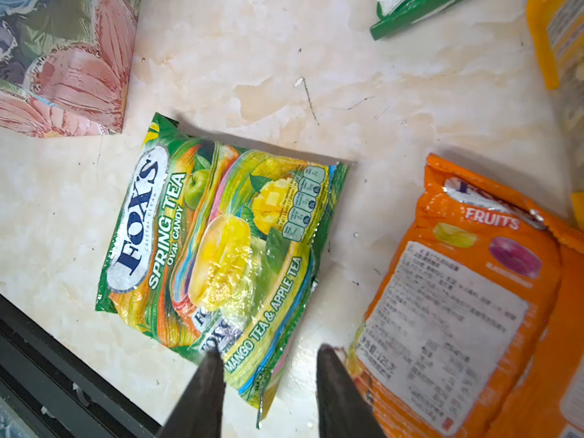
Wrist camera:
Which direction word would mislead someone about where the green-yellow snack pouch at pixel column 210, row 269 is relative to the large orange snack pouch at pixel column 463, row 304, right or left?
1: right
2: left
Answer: 1
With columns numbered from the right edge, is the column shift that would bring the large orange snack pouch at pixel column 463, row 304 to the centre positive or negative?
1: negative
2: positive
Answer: 2
